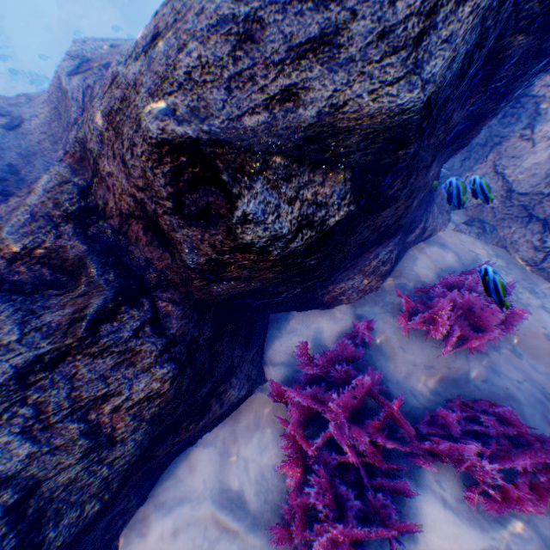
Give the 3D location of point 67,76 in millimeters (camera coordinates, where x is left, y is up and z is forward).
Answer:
(3204, 3072, 4246)

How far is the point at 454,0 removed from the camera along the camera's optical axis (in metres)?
1.34

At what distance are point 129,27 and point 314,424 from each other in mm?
38775

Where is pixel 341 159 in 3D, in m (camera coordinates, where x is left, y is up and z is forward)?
(-0.45, 0.79, 1.87)

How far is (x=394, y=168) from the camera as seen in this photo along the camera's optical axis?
2.06 m

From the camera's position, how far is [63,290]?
93.0 inches

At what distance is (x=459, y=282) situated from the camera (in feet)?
12.2

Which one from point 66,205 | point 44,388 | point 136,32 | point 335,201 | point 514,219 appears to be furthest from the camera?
point 136,32

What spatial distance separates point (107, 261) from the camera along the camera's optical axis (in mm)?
2447

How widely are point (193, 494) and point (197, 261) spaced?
2784 millimetres

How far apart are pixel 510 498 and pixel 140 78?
436cm

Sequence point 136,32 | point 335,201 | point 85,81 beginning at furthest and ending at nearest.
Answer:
point 136,32
point 85,81
point 335,201

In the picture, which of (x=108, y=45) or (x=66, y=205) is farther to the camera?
(x=108, y=45)

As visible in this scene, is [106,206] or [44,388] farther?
[106,206]

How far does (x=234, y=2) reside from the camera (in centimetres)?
150

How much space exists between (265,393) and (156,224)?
2538 mm

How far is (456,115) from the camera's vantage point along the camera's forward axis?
246 cm

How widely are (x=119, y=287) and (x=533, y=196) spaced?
6.16 m

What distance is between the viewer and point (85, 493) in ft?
7.33

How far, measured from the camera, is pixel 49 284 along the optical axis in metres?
2.39

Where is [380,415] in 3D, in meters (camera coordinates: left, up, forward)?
(-1.09, -1.45, 2.84)

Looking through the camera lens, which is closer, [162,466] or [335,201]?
[335,201]

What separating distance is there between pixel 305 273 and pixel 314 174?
86cm
